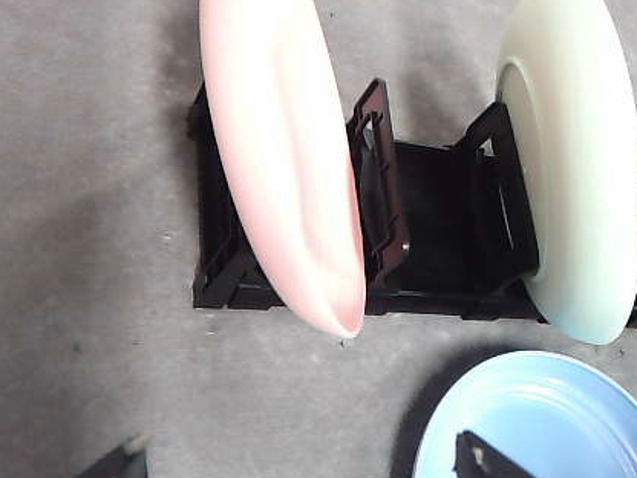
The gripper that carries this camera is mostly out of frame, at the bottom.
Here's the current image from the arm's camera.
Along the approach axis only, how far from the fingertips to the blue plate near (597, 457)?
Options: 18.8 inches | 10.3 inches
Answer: 10.3 inches
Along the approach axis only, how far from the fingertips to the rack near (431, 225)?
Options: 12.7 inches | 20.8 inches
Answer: 12.7 inches
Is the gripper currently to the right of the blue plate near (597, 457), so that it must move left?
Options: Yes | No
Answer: No
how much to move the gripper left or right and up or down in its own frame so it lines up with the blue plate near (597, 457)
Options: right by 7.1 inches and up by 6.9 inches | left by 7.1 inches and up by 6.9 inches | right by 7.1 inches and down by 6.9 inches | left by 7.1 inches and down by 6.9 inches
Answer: right by 7.1 inches and down by 6.9 inches
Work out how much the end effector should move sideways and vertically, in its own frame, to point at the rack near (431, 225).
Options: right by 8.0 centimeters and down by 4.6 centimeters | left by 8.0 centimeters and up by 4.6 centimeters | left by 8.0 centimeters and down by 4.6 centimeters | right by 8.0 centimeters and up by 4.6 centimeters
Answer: right by 8.0 centimeters and down by 4.6 centimeters
